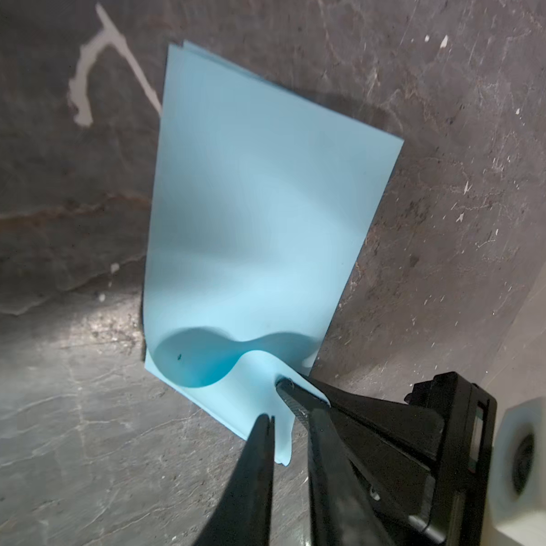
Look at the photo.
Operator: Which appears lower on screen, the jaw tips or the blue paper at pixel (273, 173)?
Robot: The jaw tips.
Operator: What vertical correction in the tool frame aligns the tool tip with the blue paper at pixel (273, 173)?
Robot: Up: 6.2 cm.
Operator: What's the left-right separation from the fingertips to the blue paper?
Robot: Left: 0.6 cm.
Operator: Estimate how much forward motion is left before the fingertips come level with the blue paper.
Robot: 5.7 cm.
